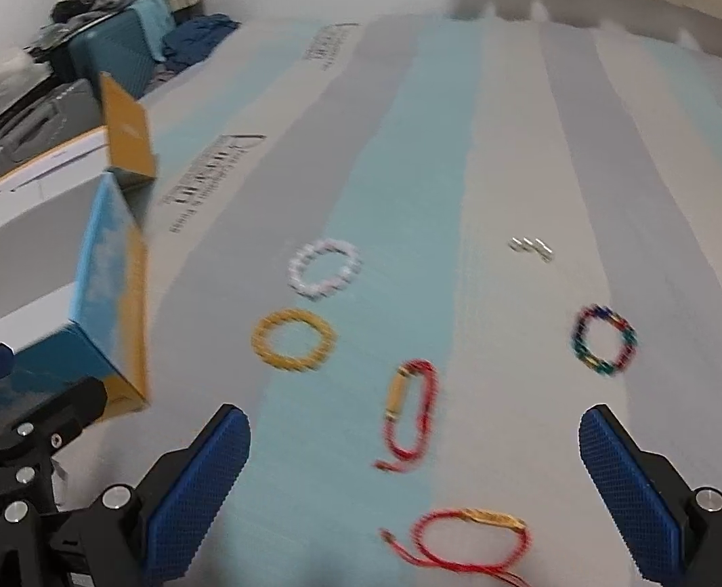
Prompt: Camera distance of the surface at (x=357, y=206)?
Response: 18.8 inches

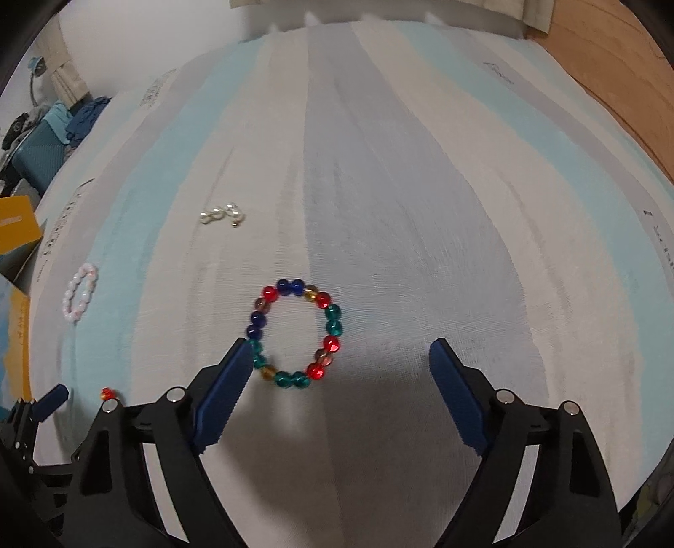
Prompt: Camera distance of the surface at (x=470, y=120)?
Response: 10.7 inches

